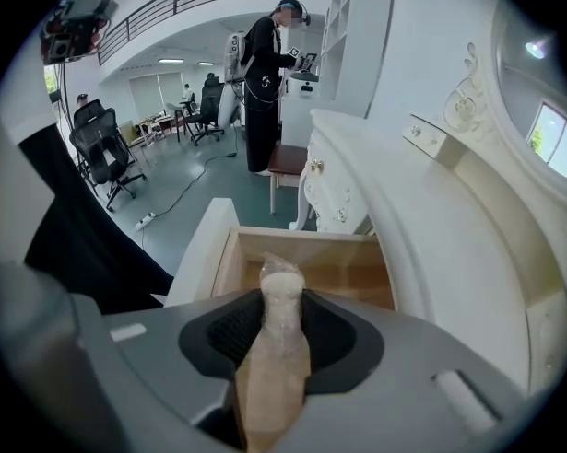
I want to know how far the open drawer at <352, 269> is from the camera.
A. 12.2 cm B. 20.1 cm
B. 20.1 cm
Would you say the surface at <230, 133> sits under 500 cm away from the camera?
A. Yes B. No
A. Yes
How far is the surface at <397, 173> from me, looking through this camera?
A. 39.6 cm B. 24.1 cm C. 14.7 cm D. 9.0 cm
C. 14.7 cm
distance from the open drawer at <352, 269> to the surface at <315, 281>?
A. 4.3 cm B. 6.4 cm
B. 6.4 cm
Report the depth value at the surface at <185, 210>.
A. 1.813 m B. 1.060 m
B. 1.060 m
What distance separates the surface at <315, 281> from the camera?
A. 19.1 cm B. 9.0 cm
A. 19.1 cm
